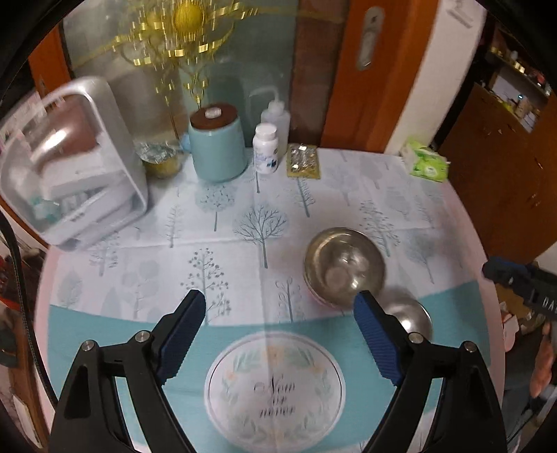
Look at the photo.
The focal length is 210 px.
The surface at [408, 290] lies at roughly 32.7 cm from the camera.
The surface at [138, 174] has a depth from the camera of 32.9 cm.
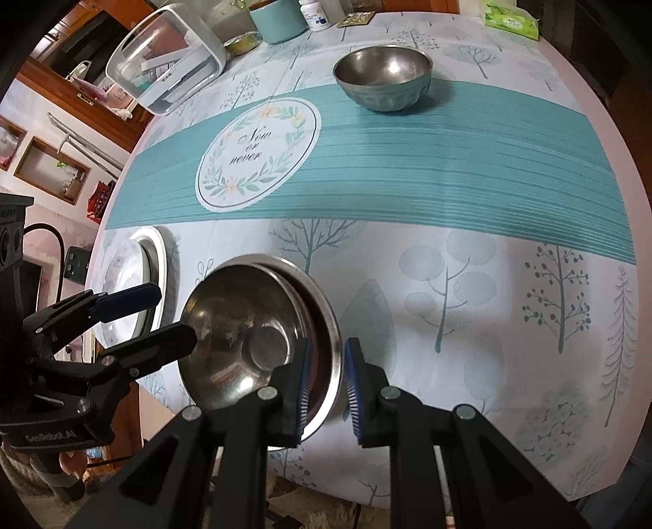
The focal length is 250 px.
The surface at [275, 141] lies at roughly 28.1 cm from the camera.
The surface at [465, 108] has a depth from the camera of 20.5 cm.
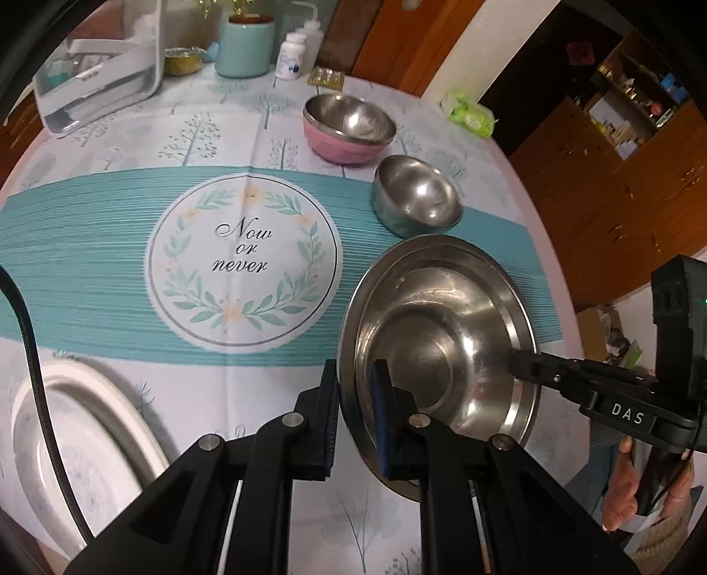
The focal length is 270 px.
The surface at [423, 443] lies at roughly 7.1 cm from the camera.
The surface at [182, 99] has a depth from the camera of 29.9 cm.
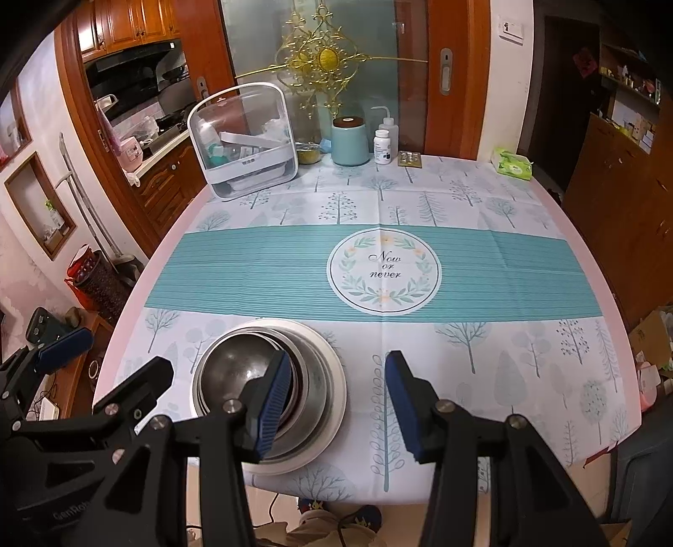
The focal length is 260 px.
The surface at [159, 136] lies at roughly 116.6 cm from the camera.
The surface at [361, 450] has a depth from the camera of 27.6 cm.
